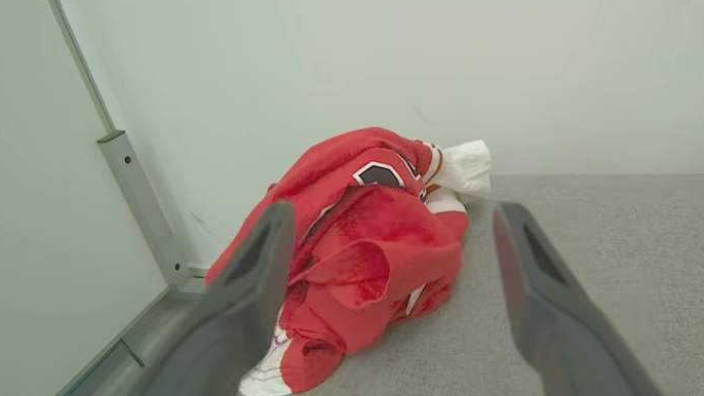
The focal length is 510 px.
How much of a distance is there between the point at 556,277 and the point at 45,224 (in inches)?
30.49

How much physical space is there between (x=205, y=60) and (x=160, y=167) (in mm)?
230

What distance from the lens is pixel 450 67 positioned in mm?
583

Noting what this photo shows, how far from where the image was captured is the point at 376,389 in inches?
11.17

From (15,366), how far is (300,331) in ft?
1.91

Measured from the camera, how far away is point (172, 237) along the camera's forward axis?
90.2cm

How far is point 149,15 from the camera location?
70.8cm

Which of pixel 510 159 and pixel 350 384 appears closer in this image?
pixel 350 384

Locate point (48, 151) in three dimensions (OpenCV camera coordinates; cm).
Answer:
(-42.0, -6.5, 70.5)

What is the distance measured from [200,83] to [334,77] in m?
0.22

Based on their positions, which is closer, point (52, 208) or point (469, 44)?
point (469, 44)

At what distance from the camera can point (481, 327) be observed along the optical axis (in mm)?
299

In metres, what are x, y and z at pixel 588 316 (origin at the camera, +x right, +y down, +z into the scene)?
(0.036, 0.018, 0.074)

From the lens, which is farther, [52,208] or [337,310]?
[52,208]

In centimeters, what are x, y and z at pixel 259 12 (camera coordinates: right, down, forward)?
(-12.3, -24.2, 64.3)

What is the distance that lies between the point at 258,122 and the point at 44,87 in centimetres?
28.8

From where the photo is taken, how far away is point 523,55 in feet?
1.78

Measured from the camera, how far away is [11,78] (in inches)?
25.69

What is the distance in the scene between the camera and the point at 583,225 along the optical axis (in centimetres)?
36.2

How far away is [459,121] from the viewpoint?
2.009 feet

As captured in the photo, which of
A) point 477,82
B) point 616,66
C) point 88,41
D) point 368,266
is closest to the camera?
point 368,266

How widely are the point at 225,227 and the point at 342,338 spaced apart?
0.61 metres

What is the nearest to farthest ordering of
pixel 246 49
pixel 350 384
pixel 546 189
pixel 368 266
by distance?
pixel 368 266, pixel 350 384, pixel 546 189, pixel 246 49
